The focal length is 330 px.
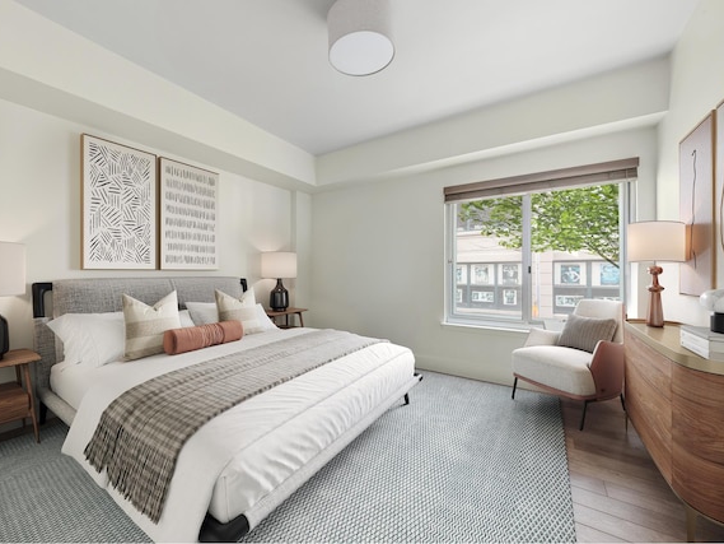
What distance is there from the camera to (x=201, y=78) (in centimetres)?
263

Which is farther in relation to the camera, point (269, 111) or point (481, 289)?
point (481, 289)

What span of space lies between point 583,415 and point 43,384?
391 cm

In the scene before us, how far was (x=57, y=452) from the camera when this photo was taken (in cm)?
200

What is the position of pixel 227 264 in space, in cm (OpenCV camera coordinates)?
(-159, -9, 378)

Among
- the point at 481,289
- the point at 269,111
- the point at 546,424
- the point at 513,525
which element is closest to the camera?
the point at 513,525

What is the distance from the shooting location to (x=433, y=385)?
3370 mm

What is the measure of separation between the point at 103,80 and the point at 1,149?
33.5 inches

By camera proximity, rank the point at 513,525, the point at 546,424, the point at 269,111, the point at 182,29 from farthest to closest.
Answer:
the point at 269,111, the point at 546,424, the point at 182,29, the point at 513,525

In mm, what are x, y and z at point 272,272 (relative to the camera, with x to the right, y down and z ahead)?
(-1096, -1, 3960)

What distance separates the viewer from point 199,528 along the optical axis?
114cm

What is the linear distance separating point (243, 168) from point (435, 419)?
3.18 metres

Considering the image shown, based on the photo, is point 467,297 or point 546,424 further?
point 467,297

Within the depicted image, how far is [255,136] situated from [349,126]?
1016 mm

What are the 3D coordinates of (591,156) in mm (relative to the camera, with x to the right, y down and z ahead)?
(2051, -1044, 3072)

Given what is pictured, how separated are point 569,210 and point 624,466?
2.24 m

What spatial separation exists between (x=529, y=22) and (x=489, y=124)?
1090mm

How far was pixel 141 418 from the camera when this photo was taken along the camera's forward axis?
144 cm

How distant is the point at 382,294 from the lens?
4224 mm

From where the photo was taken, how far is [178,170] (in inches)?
126

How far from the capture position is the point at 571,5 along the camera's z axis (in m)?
2.01

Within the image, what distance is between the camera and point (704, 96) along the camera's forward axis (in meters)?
2.02
